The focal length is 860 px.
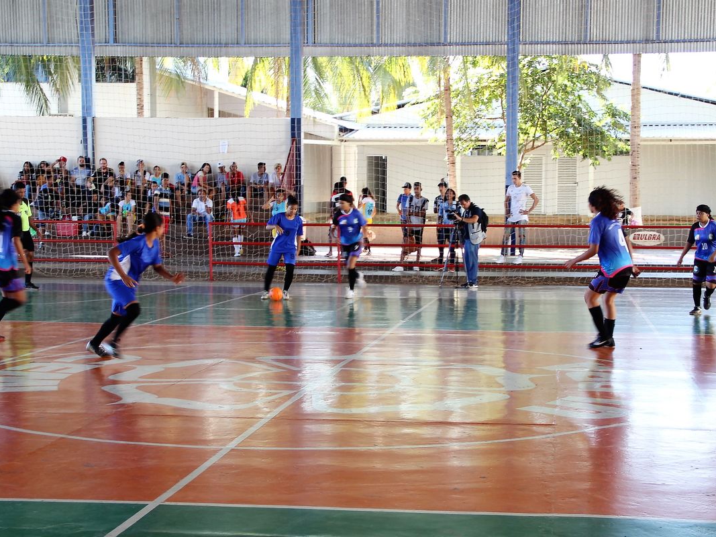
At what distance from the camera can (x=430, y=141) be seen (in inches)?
1255

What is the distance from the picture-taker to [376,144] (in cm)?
3248

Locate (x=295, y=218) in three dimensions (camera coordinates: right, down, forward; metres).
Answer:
(-1.14, -0.91, 15.69)

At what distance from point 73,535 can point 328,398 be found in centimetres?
363

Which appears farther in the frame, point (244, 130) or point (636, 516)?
point (244, 130)

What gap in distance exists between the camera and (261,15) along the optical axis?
77.8ft

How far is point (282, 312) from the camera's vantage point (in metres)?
14.5

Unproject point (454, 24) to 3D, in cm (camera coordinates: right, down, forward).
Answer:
(262, -662, 2343)

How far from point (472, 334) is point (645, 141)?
2197 cm

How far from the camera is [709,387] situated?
8.57m

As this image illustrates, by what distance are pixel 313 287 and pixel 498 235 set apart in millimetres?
11224

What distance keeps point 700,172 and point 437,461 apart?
98.2 feet

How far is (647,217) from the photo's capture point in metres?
32.7

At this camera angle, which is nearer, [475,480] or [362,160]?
[475,480]

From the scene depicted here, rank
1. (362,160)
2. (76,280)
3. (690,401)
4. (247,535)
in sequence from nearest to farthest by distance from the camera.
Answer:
(247,535)
(690,401)
(76,280)
(362,160)

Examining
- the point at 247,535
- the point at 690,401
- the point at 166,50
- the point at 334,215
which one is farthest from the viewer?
the point at 166,50

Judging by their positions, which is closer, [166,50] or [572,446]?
[572,446]

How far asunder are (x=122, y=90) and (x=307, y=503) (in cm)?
3350

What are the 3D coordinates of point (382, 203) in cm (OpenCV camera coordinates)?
(93, -253, 3336)

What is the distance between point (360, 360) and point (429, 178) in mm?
24233

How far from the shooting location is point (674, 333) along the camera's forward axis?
40.0ft

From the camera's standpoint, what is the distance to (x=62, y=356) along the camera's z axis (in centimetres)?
1028

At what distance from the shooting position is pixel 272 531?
15.6 ft
